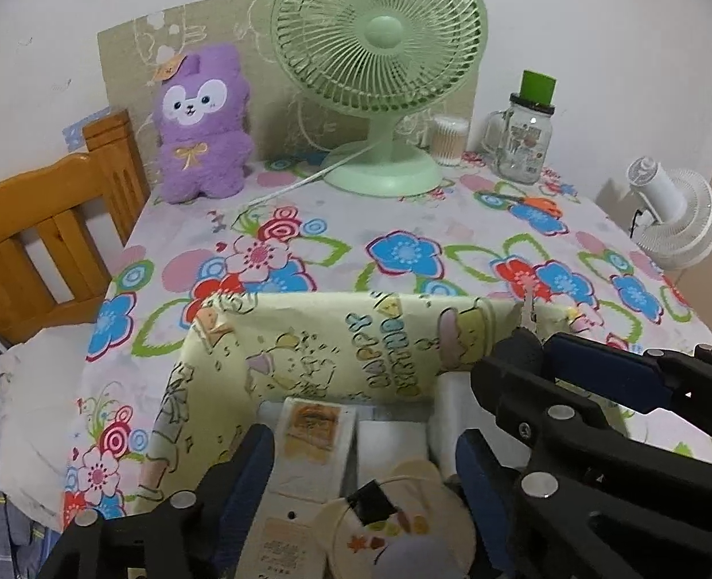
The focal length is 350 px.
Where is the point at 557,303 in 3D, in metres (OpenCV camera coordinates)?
(0.197, 0.008, 0.305)

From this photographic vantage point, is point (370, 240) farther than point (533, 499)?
Yes

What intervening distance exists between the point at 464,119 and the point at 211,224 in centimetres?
41.0

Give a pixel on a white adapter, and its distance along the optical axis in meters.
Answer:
(295, 507), 0.150 meters

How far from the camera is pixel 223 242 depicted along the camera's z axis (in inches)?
14.29

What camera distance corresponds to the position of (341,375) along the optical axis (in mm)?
187

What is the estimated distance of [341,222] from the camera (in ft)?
1.282

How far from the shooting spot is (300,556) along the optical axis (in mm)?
130

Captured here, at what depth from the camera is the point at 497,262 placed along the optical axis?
13.65 inches

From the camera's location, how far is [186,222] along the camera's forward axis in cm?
39.7

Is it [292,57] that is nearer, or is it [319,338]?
[319,338]

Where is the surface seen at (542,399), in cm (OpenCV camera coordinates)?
(5.2, 2.9, 8.4)

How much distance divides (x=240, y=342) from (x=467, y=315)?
116 millimetres

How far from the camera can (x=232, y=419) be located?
0.167 m

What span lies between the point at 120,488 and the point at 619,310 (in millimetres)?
476

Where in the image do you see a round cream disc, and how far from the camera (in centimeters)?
[404, 541], 12.9 centimeters

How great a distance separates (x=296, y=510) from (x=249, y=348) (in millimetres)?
88

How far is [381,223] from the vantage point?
1.281 feet

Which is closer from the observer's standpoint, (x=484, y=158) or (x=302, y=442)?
(x=302, y=442)
